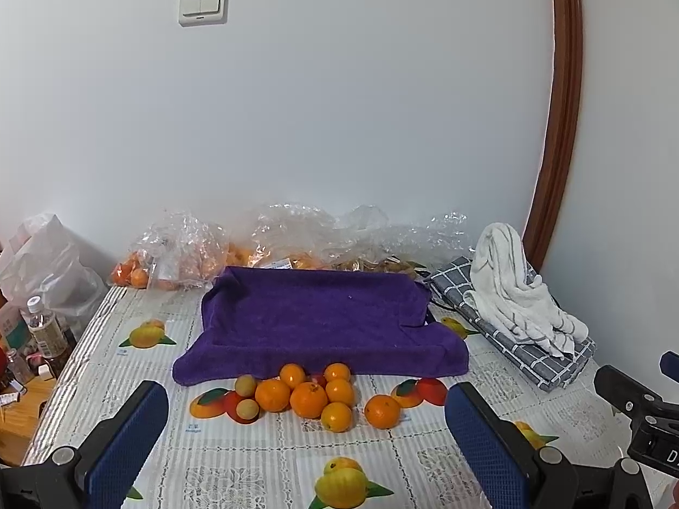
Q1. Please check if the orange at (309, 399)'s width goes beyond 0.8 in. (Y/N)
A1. Y

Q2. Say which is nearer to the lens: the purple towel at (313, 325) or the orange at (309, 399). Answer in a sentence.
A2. From the camera's viewpoint, the closer of the purple towel at (313, 325) and the orange at (309, 399) is the orange.

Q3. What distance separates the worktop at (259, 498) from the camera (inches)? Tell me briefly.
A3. The scene depth at the worktop at (259, 498) is 11 in.

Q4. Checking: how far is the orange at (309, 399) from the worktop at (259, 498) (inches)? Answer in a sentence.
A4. The actual distance between the orange at (309, 399) and the worktop at (259, 498) is close to 5 in.

